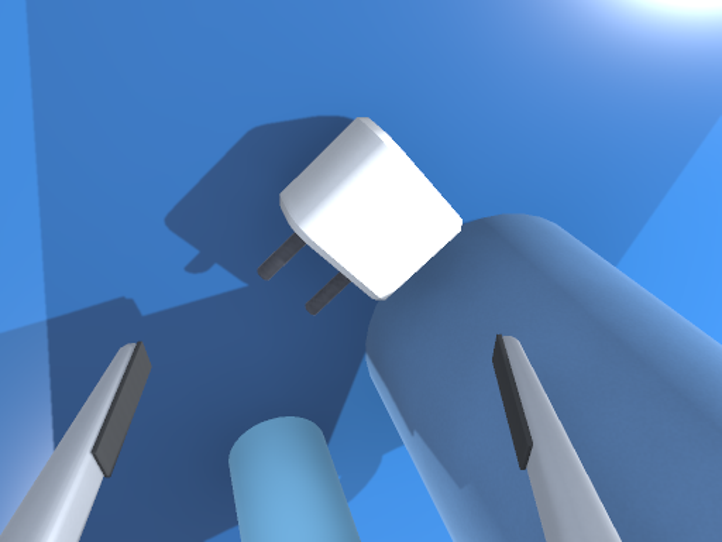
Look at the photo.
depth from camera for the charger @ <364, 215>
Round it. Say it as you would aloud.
fourteen centimetres
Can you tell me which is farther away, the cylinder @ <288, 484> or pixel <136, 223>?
the cylinder @ <288, 484>
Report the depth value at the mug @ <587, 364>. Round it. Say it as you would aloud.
twelve centimetres
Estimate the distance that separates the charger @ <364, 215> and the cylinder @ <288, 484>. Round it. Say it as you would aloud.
nine centimetres
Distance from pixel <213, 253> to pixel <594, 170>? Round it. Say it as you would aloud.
twelve centimetres
